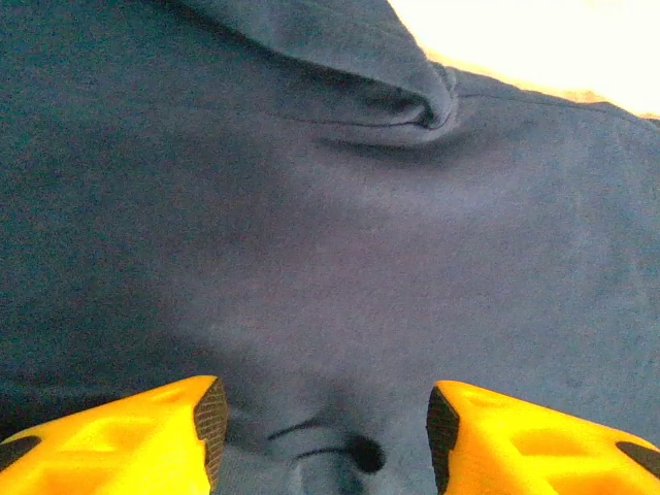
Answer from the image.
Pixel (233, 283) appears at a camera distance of 12.1 cm.
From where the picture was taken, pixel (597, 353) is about 21.9 cm away.
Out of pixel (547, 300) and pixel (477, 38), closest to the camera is pixel (477, 38).
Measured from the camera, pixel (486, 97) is 17.1 cm away.
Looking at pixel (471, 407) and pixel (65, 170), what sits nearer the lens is pixel (471, 407).
